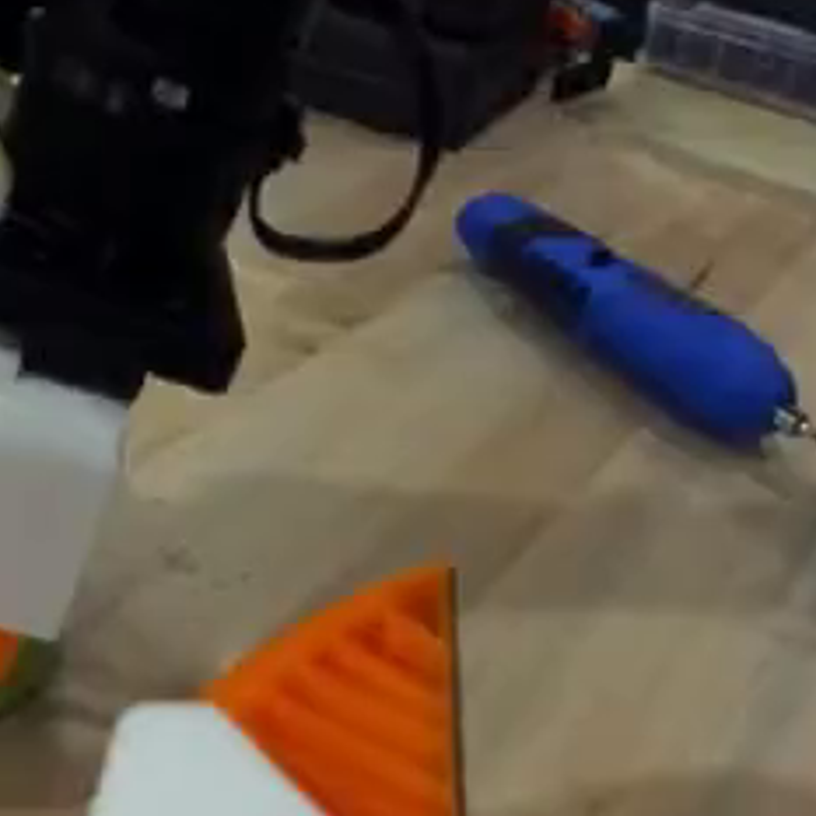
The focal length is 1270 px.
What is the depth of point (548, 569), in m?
0.465
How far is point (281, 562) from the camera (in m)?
0.444
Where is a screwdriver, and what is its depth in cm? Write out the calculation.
Location: (702, 365)
Edges: (614, 365), (667, 286)
Apparent size = √((667 - 614)² + (365 - 286)²) = 95 px
True size ≈ 4.1 cm
Depth = focal length × true size / apparent size = 1270 × 4.1 / 95 = 54.8 cm
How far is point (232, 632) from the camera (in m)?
0.411
